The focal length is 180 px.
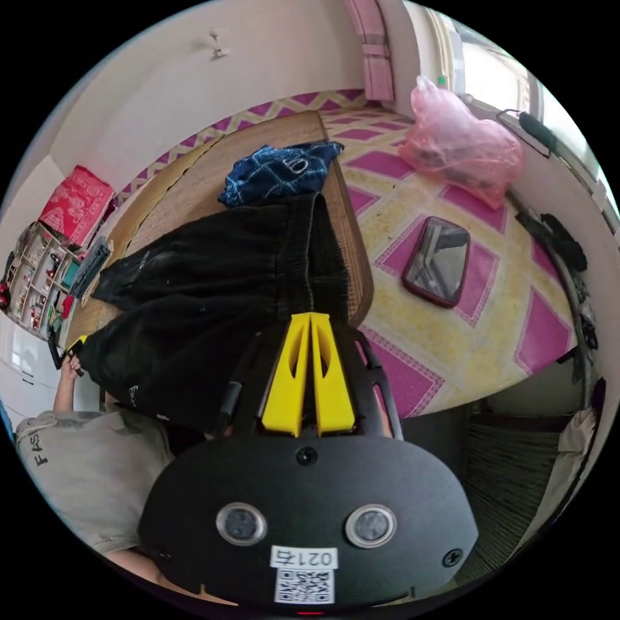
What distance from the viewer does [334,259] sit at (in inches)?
12.60

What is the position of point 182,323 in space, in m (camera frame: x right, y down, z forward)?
(-0.260, 0.016, 0.312)

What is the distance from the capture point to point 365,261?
13.06 inches

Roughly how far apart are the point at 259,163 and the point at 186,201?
0.470 meters

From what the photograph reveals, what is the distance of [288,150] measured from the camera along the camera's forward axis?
464mm

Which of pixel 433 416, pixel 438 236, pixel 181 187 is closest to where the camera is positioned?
pixel 433 416

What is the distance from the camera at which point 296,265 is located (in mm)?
312

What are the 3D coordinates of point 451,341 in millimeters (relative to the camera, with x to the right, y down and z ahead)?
(237, 43, 258)

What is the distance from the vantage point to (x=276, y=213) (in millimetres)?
387

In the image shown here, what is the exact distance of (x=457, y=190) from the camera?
1.263 feet

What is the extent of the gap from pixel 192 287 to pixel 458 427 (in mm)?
570

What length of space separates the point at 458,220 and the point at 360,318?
1.264 ft

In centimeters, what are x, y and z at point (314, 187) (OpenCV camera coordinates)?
(0.4, -32.0, 39.4)

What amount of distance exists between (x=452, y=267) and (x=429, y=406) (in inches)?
10.16

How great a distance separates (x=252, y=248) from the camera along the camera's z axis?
0.367m

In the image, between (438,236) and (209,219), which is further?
(209,219)

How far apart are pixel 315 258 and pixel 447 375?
305mm

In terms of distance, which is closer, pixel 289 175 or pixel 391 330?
pixel 391 330

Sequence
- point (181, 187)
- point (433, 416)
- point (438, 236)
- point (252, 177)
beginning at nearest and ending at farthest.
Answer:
point (433, 416), point (438, 236), point (252, 177), point (181, 187)

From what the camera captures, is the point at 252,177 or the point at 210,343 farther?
the point at 252,177

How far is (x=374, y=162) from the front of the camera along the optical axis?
0.488 meters

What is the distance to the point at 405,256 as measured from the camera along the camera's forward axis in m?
0.332

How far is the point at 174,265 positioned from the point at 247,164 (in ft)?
1.308
